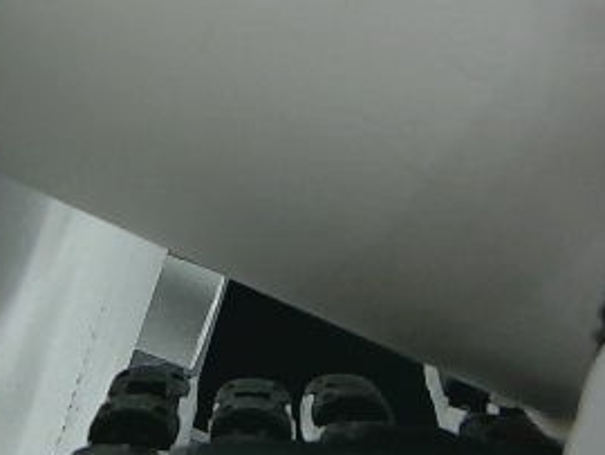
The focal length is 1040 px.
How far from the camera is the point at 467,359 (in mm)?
135

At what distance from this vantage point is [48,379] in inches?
12.46

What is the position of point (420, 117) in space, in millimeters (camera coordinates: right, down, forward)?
(15, -14, 137)

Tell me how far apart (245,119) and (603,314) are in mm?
64

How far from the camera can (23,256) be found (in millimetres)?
237

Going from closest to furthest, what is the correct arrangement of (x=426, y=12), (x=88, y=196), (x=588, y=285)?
(x=588, y=285)
(x=426, y=12)
(x=88, y=196)

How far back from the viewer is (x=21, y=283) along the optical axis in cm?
24.4

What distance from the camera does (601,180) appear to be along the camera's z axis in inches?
4.69

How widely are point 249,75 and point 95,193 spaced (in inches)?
1.39

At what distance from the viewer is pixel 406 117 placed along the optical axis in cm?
13.8

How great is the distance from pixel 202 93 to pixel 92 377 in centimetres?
27.5

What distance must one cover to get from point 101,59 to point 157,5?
0.038 feet

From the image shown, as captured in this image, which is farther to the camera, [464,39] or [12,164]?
[12,164]

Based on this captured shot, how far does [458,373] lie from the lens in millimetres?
140

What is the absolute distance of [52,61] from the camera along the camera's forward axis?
0.153m

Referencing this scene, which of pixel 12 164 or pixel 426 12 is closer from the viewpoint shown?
pixel 426 12

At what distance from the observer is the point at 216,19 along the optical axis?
147 mm

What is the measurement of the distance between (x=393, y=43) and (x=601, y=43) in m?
0.031

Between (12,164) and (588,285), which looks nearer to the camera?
(588,285)

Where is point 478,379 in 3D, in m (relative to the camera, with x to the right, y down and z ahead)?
(0.023, 0.020, 0.138)

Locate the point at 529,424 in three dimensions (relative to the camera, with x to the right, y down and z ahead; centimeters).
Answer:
(2.9, 2.5, 13.8)

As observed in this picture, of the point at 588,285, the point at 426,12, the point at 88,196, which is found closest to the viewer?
the point at 588,285

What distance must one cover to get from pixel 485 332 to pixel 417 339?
1.1 cm
